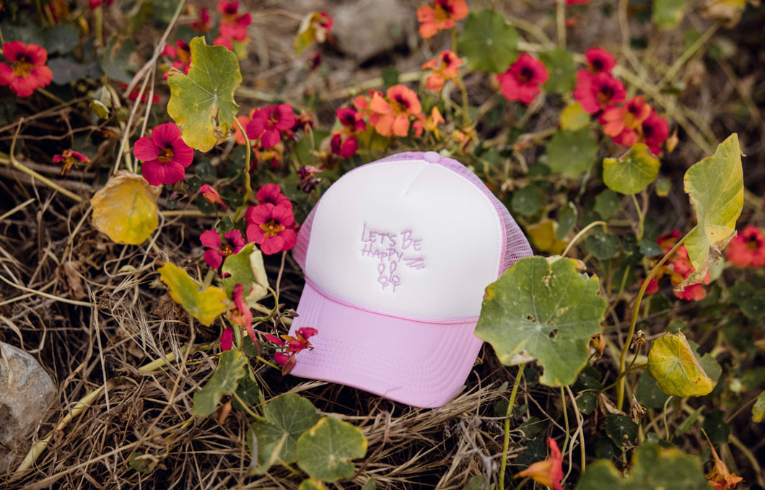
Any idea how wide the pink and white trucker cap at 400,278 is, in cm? Roughly 16.7 centimetres.
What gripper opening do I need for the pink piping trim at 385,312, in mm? About 3 millimetres.
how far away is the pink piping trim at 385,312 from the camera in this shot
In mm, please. The depth is 557 millimetres.
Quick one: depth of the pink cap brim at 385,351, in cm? I'd say 55.0 centimetres.
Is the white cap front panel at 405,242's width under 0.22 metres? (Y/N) Y
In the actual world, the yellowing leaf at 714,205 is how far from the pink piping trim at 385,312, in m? Just about 0.306 metres.
